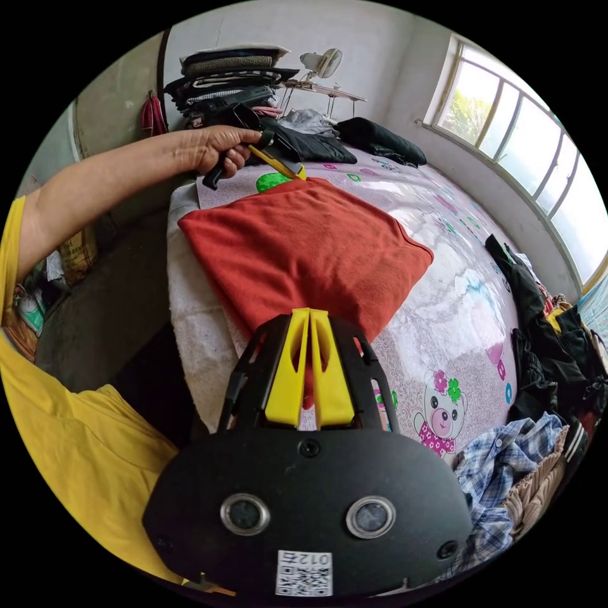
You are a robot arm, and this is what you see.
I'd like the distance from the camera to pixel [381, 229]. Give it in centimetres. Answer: 27.6 cm
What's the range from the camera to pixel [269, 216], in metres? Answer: 0.227 m
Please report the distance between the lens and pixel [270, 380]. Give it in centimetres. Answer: 7.1 cm
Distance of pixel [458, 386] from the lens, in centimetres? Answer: 19.6 cm
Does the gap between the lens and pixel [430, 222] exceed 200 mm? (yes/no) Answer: Yes
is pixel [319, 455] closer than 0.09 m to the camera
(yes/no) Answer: Yes
